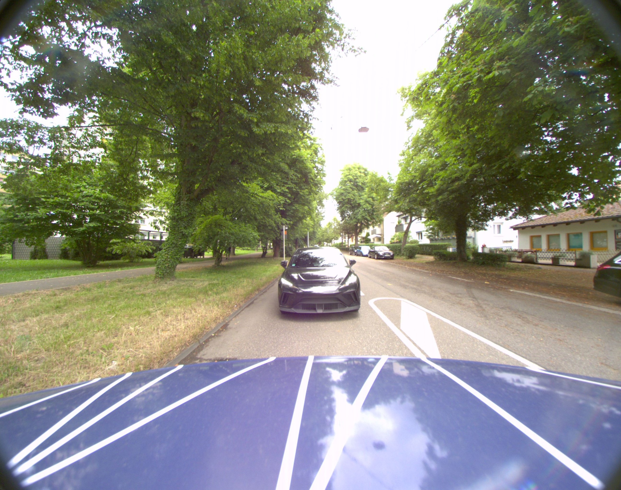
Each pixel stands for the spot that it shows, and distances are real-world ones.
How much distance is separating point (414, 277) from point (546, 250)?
1338 cm

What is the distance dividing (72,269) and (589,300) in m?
23.6

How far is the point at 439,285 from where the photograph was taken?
8.34 m

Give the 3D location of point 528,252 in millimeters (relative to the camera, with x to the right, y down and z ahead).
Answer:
(15555, 336, 15678)

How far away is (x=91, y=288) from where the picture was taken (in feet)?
23.9

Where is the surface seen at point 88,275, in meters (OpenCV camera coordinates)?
(-10.41, 1.28, 10.16)

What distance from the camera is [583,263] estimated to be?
11614 millimetres

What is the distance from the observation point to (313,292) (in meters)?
4.35

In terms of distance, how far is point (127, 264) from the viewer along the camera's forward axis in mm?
16931

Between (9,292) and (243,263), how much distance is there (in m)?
11.2

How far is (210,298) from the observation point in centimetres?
595

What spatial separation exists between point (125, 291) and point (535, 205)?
19.2 m

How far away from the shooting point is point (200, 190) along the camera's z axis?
6391 mm

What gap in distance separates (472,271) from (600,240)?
863 centimetres

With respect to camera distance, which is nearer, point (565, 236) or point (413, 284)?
point (413, 284)

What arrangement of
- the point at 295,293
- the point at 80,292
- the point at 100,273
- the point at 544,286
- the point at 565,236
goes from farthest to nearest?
the point at 565,236, the point at 100,273, the point at 544,286, the point at 80,292, the point at 295,293

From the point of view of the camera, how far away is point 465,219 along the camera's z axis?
14.0m

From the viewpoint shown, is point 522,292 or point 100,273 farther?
point 100,273

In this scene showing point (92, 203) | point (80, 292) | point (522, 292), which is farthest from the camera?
point (92, 203)

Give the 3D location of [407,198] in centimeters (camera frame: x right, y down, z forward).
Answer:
(609, -310, 1391)

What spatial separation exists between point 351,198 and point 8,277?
36.6 meters

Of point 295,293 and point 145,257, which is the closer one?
point 295,293

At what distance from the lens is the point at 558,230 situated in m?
15.1
